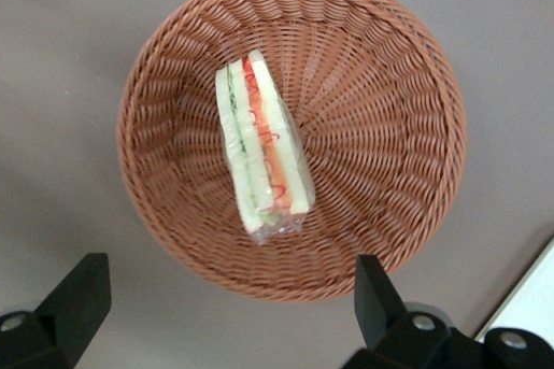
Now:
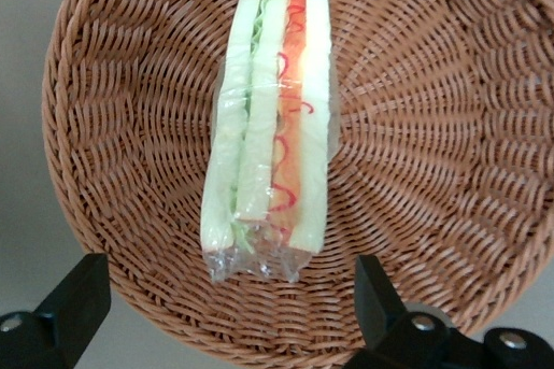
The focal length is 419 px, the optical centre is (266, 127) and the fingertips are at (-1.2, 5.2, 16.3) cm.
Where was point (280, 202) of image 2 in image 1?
[278, 193]
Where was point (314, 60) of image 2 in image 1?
[270, 107]
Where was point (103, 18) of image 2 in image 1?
[146, 102]
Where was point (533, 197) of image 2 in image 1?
[434, 172]
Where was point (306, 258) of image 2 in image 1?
[302, 217]
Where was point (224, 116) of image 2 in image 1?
[233, 159]
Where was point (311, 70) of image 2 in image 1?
[270, 113]
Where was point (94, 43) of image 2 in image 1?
[143, 119]
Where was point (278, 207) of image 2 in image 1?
[278, 196]
